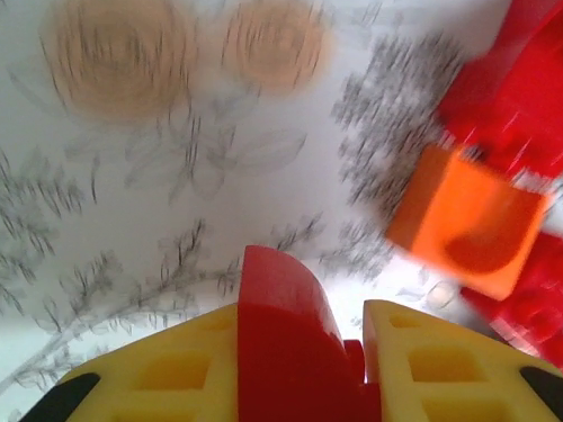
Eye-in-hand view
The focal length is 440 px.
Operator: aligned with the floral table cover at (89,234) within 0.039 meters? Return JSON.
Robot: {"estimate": false}
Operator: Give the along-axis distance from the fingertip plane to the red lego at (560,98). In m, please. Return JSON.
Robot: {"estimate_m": 0.030}
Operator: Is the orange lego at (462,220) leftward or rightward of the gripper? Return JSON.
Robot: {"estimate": "right"}
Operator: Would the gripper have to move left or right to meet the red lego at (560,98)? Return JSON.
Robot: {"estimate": "right"}
